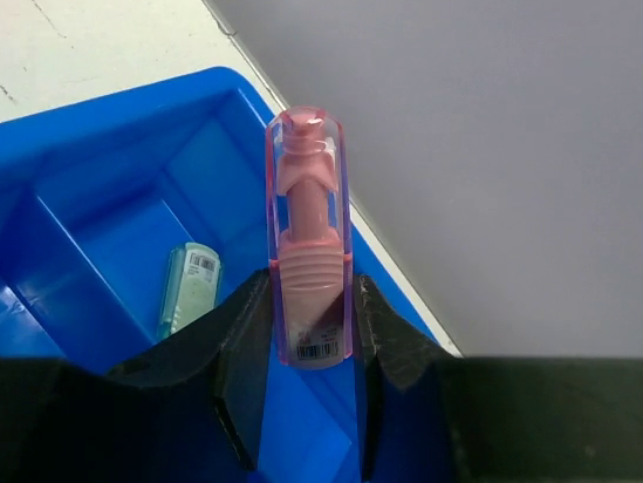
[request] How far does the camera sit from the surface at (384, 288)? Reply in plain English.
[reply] The depth is 20.1cm.
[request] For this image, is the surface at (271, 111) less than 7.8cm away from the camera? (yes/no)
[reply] No
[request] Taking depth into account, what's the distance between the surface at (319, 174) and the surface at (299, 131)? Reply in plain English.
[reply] Approximately 1.3cm.
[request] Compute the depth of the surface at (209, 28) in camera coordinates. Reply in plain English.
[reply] Looks like 32.4cm.
